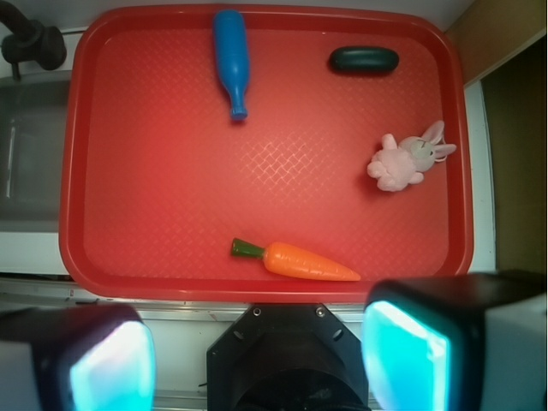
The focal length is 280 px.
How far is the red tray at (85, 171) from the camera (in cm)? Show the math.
Physical size ≈ 41.0 cm
Edge pixels: (64, 152), (468, 155)
Size in the image = √((468 - 64)² + (155 - 152)²) = 404 px
Distance from the camera = focal length × physical size / size in the image = 280 × 41.0 / 404 = 28.4 cm
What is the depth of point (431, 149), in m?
0.257
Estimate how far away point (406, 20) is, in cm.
29.2
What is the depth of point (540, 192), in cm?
23.7
